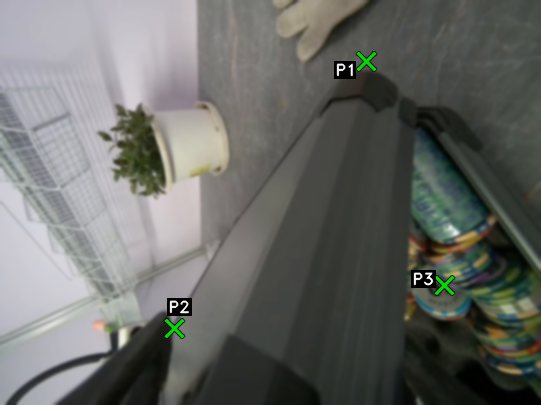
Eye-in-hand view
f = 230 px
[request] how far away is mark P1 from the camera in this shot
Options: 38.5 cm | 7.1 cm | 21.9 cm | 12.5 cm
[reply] 21.9 cm
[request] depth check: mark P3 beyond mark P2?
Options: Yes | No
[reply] Yes
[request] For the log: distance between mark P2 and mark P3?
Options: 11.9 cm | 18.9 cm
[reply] 18.9 cm
